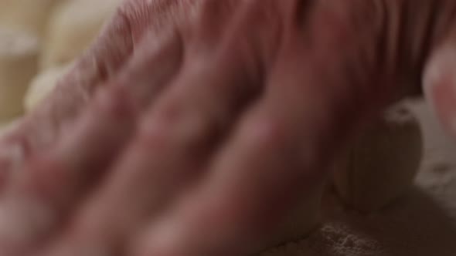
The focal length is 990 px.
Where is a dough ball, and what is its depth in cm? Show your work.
Position in the image: (380, 161)
Opposite edges: (350, 205), (413, 116)
Size in the image = √((413 - 350)² + (205 - 116)²) = 109 px
True size ≈ 5.0 cm
Distance from the camera = focal length · true size / size in the image = 990 · 5.0 / 109 = 45.4 cm
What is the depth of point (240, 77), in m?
0.366
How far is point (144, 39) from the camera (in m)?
0.388
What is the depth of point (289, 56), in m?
0.364
